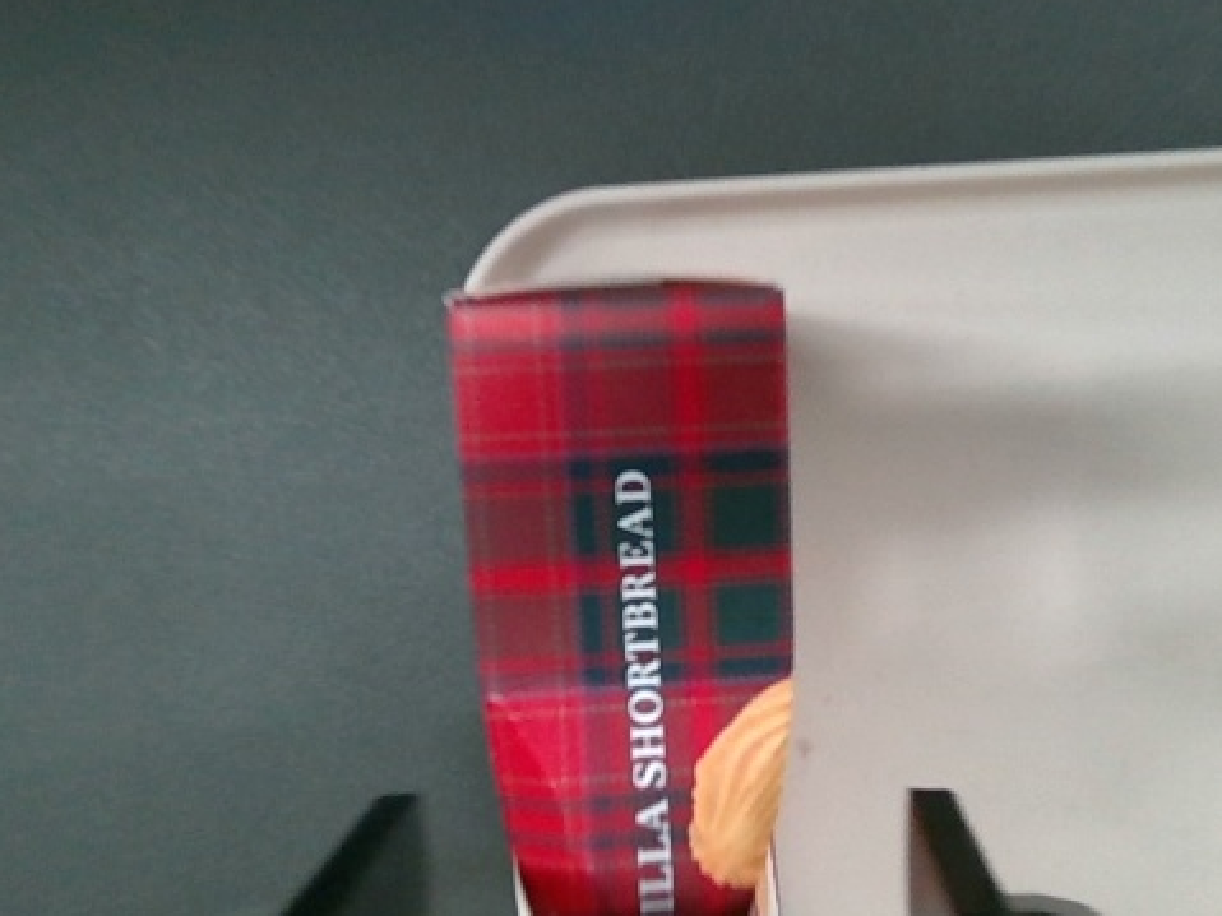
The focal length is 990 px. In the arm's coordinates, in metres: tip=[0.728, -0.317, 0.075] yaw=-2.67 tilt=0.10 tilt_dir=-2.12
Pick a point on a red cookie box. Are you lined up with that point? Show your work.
Red cookie box: at (636, 710)
Spot straight below the gripper: (658, 812)
Error right in the image ~ -0.002 m
Error up in the image ~ 0.033 m
Image right, in the arm's axes = (cos(yaw), sin(yaw)) = (cos(-2.67), sin(-2.67)) = (-0.891, -0.454)
Image up, in the arm's axes = (-sin(yaw), cos(yaw)) = (0.454, -0.891)
Move = error right * image right + error up * image up = -0.002 * (-0.891, -0.454) + 0.033 * (0.454, -0.891) = (0.017, -0.028) m
Target = tip + move = (0.728, -0.317) + (0.017, -0.028) = (0.745, -0.345) m
Distance to move = sqrt(0.017**2 + (-0.028)**2) = 0.033 m
Lined up (within 0.02 m)? 0.033 >= 0.02, so no
